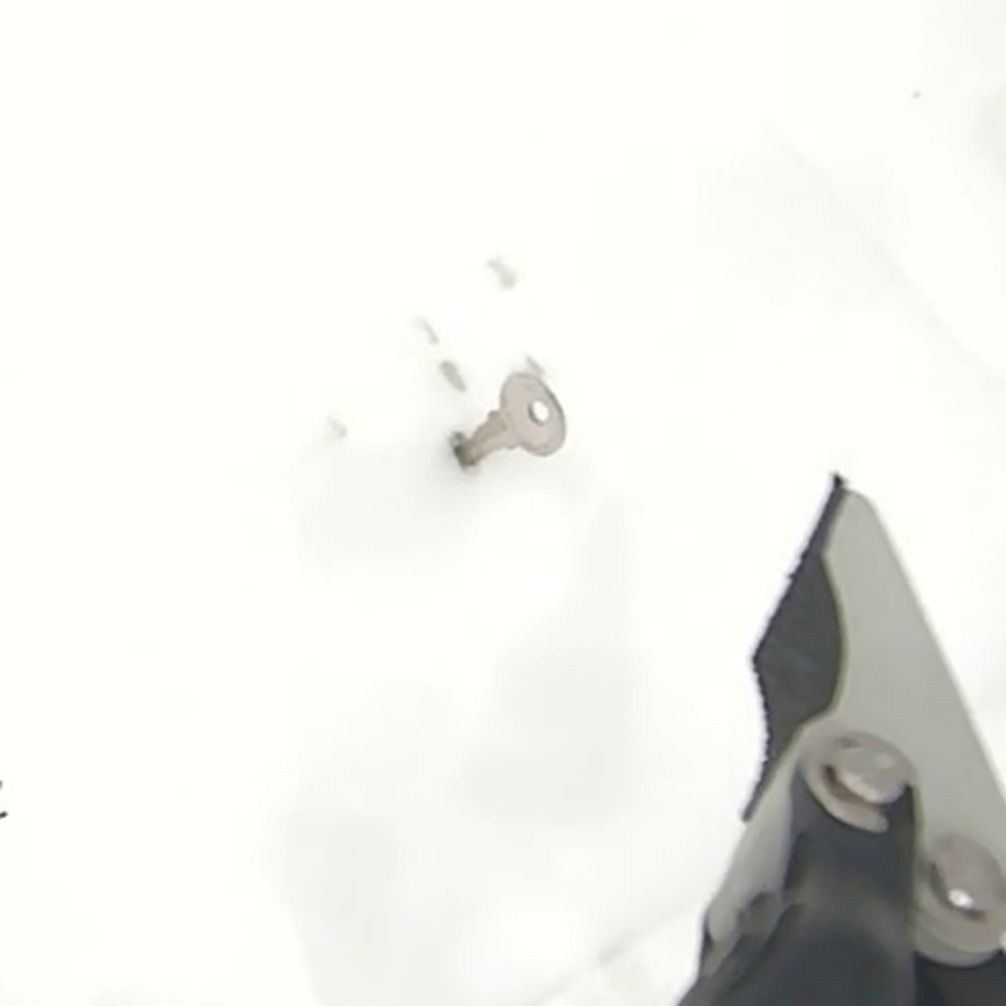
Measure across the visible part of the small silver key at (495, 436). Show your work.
Real span ~ 2.8 cm
Edge pixels: (457, 461), (555, 398)
Span in the image = sqrt((555 - 457)**2 + (461 - 398)**2) = 117 px
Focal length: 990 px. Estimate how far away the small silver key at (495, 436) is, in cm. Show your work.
Depth = focal length * real span / span in the image = 990 * 2.8 / 117 = 23.7 cm
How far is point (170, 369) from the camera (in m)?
0.266
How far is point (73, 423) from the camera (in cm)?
26.9
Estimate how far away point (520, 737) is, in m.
0.236
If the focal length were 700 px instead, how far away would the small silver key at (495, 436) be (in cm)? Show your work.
Depth = focal length * real span / span in the image = 700 * 2.8 / 117 = 16.8 cm
